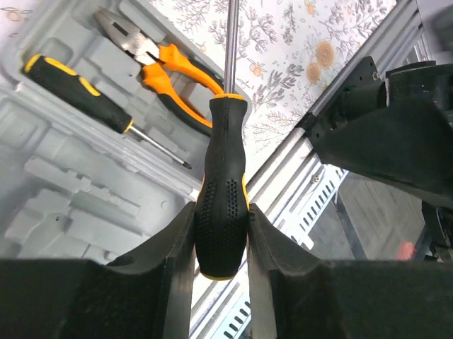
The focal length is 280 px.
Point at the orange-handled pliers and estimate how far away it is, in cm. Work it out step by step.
Position in the image: (154, 56)
Endpoints: (144, 83), (175, 46)
Span in the image = sqrt((175 - 144)^2 + (83 - 46)^2) = 48 px
Real span ≈ 4.5 cm
Distance = focal length * real span / span in the image = 280 * 4.5 / 48 = 26.2 cm
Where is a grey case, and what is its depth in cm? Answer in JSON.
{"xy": [87, 191], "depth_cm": 23.0}
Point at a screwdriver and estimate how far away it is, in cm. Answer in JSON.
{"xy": [47, 72], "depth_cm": 20.1}
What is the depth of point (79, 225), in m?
0.23
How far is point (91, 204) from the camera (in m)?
0.24
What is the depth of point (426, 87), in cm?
31.3
